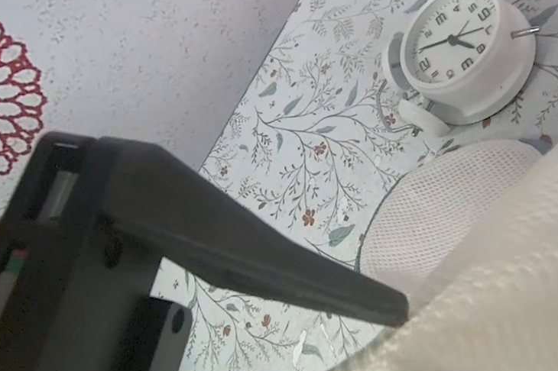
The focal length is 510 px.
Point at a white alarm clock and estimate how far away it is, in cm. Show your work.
Pixel: (465, 52)
Endpoints: (415, 16), (502, 107)
Size in pixels = √((502 - 415)² + (107 - 16)²) = 126 px
True size ≈ 12.0 cm
Depth = focal length · true size / size in pixels = 510 · 12.0 / 126 = 48.6 cm
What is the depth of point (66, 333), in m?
0.121
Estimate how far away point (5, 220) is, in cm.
12.7
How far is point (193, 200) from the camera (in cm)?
13.6
